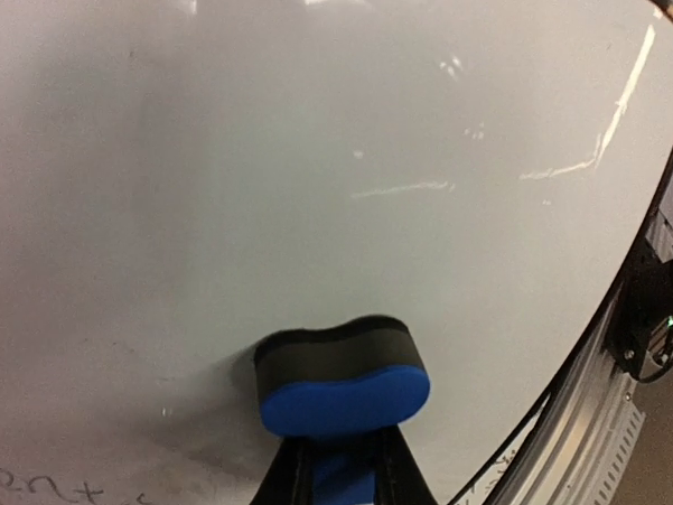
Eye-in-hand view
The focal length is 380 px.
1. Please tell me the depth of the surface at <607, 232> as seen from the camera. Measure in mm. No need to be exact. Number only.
94
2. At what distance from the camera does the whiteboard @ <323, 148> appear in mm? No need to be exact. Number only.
71
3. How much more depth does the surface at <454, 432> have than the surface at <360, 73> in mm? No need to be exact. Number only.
57
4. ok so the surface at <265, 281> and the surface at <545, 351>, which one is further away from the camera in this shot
surface at <545, 351>
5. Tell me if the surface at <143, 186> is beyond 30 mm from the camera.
yes
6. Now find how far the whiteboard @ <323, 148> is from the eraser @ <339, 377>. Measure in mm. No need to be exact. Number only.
46
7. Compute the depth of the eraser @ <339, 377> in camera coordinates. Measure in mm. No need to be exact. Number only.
75
